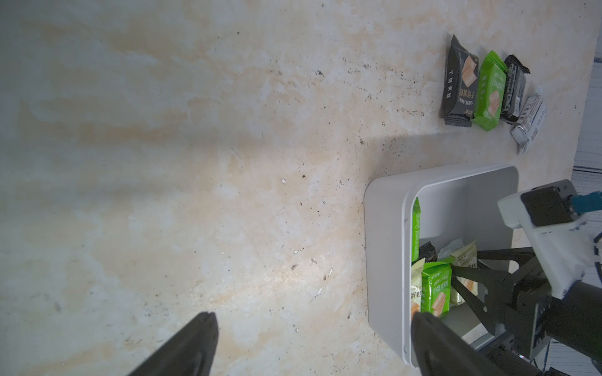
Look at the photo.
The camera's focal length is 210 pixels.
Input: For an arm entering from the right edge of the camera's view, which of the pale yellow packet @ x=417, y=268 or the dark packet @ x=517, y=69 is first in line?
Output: The dark packet
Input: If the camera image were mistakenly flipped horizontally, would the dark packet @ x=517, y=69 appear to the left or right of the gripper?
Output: Left
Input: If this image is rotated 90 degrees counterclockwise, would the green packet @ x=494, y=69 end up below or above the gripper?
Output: Above
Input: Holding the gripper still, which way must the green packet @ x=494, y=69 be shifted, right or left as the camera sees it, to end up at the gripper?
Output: Left
